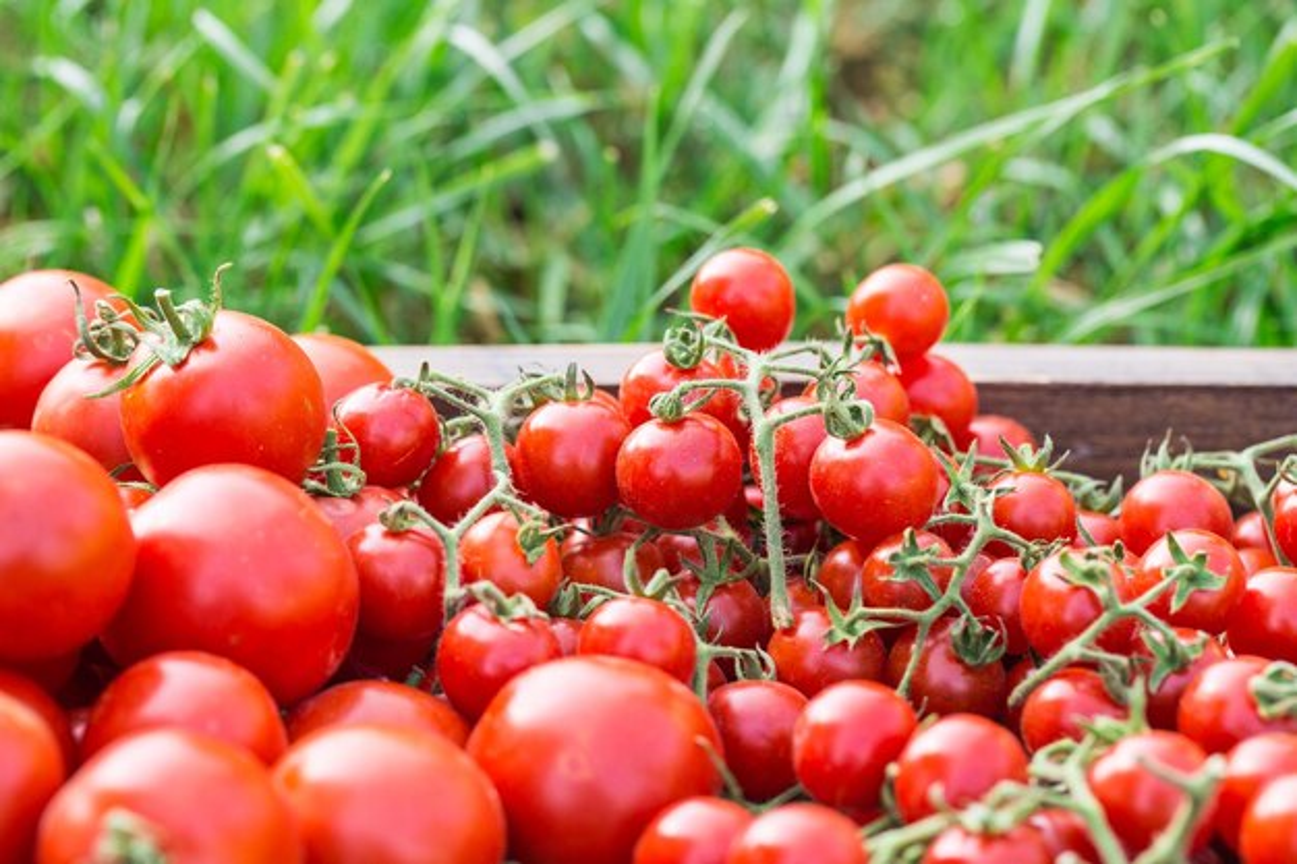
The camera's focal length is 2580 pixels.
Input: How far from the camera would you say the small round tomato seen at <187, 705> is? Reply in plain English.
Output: Measured from the camera, the small round tomato seen at <187, 705> is 24.2 inches away.
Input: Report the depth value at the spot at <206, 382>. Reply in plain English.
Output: The depth at the spot at <206, 382> is 27.6 inches.
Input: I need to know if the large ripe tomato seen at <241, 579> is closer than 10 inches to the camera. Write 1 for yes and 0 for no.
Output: 0
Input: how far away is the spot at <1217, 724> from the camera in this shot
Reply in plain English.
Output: The depth at the spot at <1217, 724> is 25.7 inches.
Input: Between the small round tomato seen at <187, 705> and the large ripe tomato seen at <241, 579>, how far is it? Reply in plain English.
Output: A straight line from the large ripe tomato seen at <241, 579> to the small round tomato seen at <187, 705> would be 1.8 inches long.
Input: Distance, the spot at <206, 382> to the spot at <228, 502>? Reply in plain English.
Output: A straight line from the spot at <206, 382> to the spot at <228, 502> would be 2.2 inches long.
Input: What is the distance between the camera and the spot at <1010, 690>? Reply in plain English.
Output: From the lens, the spot at <1010, 690> is about 28.4 inches away.
